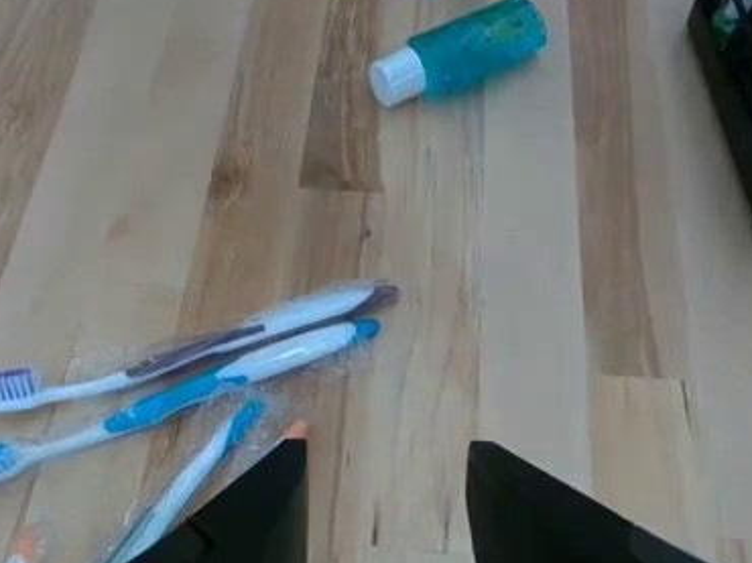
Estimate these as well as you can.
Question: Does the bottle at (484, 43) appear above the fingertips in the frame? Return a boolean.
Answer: True

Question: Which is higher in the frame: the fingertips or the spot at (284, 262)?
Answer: The spot at (284, 262)

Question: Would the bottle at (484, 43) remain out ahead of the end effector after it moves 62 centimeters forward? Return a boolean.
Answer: False

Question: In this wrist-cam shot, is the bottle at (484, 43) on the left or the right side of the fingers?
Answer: Right

